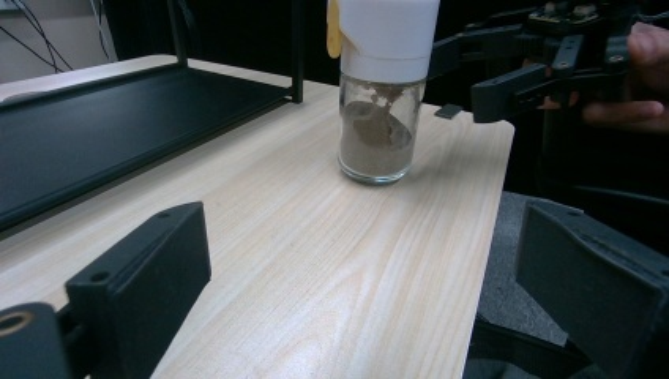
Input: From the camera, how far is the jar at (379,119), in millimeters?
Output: Roughly 214 mm
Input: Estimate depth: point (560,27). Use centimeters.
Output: Roughly 20.0 cm
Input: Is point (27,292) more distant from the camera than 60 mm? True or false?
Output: True
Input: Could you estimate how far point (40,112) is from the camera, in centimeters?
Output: Roughly 31.4 cm
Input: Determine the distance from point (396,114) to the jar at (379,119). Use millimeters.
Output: Roughly 11 mm
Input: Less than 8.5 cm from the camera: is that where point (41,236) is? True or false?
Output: False
